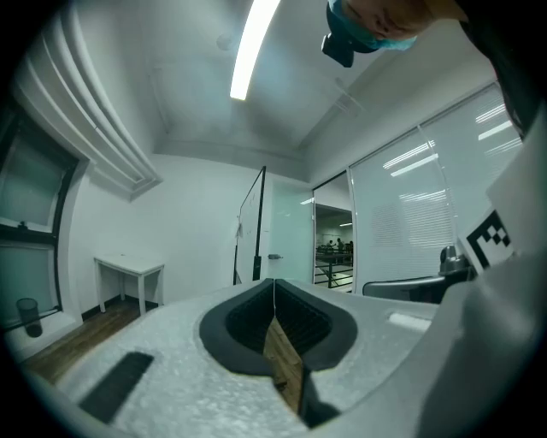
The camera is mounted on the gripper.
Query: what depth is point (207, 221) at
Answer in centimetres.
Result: 193.1cm
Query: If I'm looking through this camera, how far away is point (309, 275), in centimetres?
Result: 233.7cm
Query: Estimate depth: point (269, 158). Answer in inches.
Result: 106.7in
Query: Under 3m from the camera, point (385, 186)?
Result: yes
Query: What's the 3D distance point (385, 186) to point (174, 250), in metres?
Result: 3.141m
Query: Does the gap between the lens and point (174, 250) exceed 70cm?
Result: yes
